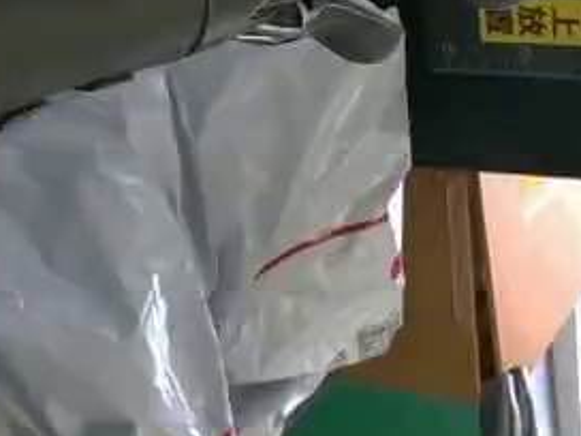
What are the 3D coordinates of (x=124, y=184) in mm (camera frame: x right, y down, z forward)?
(-50, -11, 312)

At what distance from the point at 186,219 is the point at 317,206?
0.185 feet

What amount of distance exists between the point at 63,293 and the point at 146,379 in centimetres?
3.5

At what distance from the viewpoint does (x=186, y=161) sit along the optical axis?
34.0 cm

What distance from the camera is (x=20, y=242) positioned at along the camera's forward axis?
299mm

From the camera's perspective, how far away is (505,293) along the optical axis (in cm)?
55.1

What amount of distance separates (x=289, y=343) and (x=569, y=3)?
0.187 m

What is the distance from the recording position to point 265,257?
0.362 metres

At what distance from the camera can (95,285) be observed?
0.297 meters

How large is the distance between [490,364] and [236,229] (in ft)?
0.877

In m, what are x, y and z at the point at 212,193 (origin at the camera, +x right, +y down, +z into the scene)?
(-0.026, -0.009, 0.343)

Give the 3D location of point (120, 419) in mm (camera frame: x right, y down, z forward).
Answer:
(-47, 59, 285)

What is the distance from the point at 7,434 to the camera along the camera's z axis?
0.916ft

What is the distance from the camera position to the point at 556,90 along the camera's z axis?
403mm

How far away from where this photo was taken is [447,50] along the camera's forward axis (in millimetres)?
425

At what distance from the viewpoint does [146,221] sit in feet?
1.026
